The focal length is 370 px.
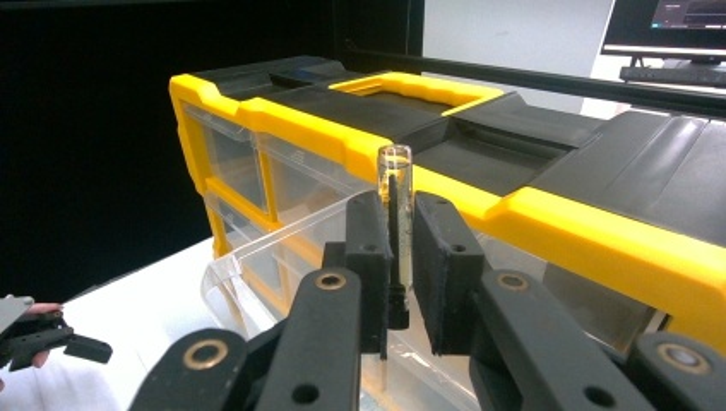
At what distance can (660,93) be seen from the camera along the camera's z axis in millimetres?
661

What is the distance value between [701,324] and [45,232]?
127.2 centimetres

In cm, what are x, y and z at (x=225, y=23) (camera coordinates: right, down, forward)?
(-40.0, -53.1, 107.9)

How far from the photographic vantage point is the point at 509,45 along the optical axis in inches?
47.26

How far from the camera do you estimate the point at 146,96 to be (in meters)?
1.01

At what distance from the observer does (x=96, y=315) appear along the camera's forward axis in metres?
0.50

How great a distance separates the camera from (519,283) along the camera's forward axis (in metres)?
0.07

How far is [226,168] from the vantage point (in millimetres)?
340

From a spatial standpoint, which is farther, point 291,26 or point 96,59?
point 291,26

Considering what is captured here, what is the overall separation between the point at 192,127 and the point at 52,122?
0.82 m

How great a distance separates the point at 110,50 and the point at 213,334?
113.1cm

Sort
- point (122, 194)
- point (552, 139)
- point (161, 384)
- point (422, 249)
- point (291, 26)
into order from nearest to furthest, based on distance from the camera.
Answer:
point (161, 384), point (422, 249), point (552, 139), point (122, 194), point (291, 26)

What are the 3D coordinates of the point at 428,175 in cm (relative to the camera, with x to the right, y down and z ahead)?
(3.0, -1.3, 16.6)

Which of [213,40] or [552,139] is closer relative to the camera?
[552,139]

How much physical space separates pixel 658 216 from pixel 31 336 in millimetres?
482

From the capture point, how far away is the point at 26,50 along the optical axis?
2.705 ft

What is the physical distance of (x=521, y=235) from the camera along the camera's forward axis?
5.14 inches
